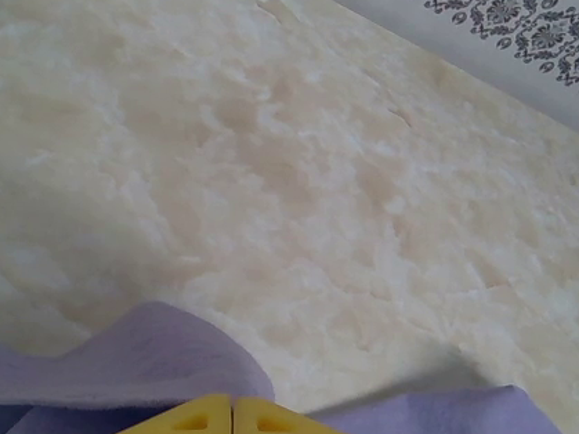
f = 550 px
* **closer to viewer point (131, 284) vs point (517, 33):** Point (131, 284).
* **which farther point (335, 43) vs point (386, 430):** Point (335, 43).
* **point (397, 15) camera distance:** 0.58 m.
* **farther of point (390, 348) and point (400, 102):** Point (400, 102).
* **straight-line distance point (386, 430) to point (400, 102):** 0.31 m.
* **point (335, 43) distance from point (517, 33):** 0.20 m.
